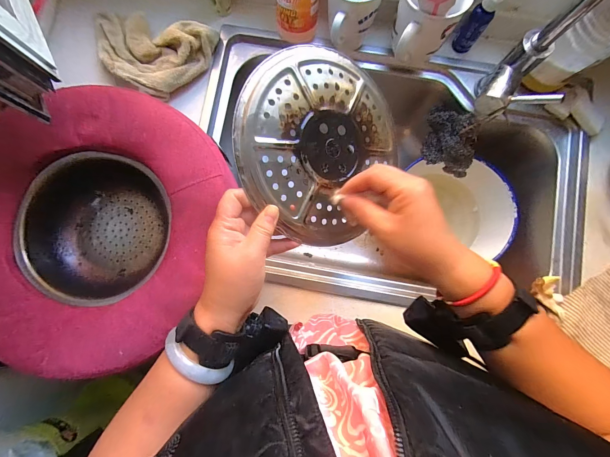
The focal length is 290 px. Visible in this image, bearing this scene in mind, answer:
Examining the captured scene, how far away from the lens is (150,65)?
494 mm

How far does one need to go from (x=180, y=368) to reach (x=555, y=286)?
0.576 metres

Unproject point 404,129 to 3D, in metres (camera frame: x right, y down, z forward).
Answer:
(0.238, -0.236, 0.681)

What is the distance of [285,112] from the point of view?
0.278 metres

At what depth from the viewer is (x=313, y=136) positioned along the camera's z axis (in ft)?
0.960

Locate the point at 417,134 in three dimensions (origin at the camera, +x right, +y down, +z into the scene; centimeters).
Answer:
(26.2, -21.9, 66.5)

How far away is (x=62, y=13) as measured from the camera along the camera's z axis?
56.3cm

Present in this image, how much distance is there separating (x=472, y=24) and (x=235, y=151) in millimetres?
485

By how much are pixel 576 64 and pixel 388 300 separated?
46.4cm

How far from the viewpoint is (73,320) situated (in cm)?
36.9

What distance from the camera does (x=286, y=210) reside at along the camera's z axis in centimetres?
28.8

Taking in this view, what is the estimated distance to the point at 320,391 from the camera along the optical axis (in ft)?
0.780

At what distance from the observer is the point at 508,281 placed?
0.823 feet

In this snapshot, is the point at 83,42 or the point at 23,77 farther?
the point at 83,42

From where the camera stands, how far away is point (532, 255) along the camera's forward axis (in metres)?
0.536

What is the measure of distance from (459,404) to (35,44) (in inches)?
20.57

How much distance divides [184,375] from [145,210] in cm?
32.3

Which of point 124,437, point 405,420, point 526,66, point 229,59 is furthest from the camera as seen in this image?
point 229,59

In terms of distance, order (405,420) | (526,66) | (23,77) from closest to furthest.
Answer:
(405,420) < (23,77) < (526,66)

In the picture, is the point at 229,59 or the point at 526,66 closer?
the point at 526,66

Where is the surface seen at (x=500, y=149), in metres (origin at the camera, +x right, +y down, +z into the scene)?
(0.471, -0.192, 0.689)

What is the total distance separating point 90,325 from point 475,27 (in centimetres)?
73.2

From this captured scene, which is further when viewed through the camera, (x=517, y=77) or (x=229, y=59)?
(x=229, y=59)
